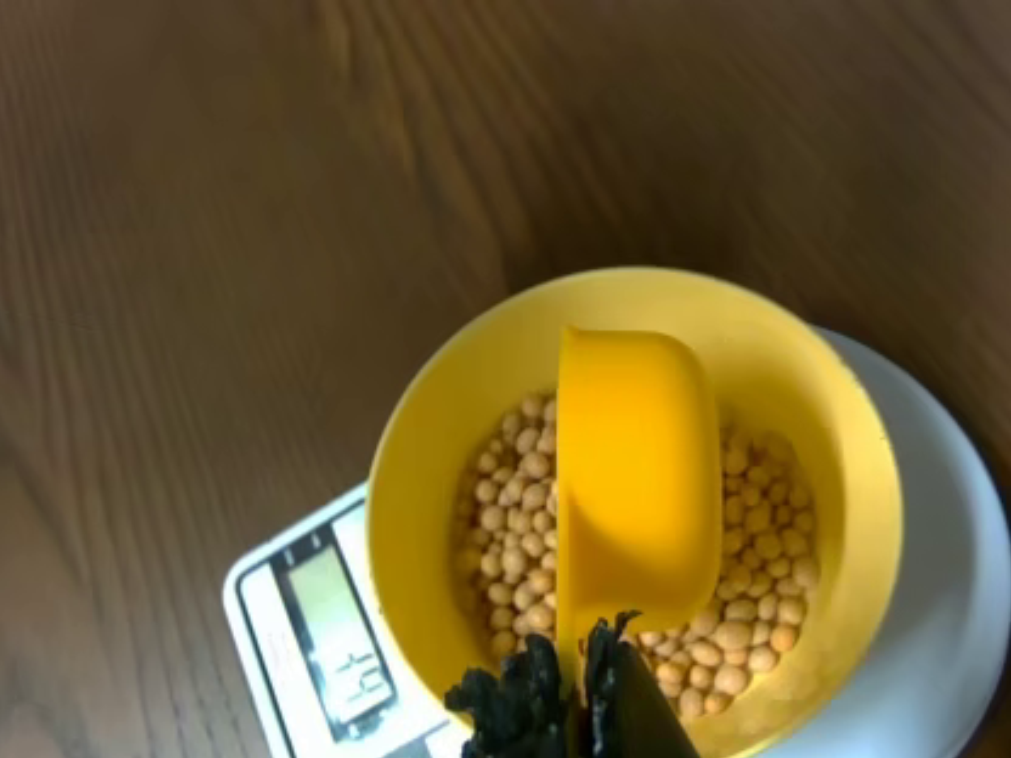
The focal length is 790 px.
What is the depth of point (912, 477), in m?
0.208
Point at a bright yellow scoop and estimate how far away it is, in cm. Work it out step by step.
Position in the image: (637, 402)
Endpoints: (560, 502), (718, 502)
Size in pixels = 718 - 560 = 158 px
True size ~ 2.9 cm
Depth = focal length * true size / size in pixels = 790 * 2.9 / 158 = 14.5 cm
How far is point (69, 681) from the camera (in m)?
0.269
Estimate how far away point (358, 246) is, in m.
0.321
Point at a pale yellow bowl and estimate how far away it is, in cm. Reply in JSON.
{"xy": [788, 389], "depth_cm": 19.6}
